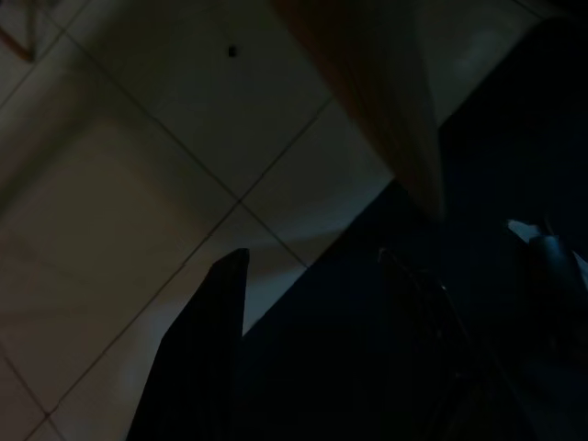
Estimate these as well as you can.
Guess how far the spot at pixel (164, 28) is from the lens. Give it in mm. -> 783
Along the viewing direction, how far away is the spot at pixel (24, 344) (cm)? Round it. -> 73
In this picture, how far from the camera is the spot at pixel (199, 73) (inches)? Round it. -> 30
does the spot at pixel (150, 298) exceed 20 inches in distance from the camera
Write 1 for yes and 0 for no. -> 1
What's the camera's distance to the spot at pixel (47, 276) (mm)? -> 762
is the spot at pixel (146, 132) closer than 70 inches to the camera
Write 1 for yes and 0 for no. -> 1
